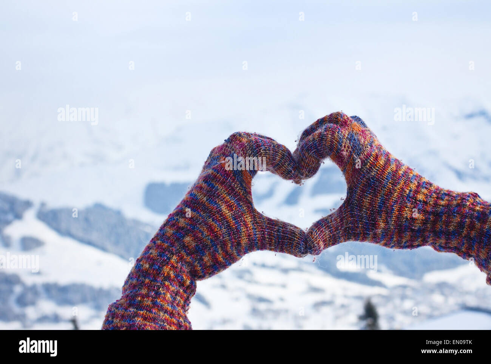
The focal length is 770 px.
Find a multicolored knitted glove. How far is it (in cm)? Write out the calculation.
Location: (207, 236)
Opposite edges: (124, 329), (284, 147)
Size in pixels = √((284 − 124)² + (329 − 147)²) = 242 px
Real size ≈ 18.5 cm
Depth = focal length × real size ÷ size in pixels = 770 × 18.5 ÷ 242 = 58.9 cm
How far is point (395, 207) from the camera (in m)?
0.591
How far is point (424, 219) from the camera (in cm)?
58.9
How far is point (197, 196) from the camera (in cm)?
59.5
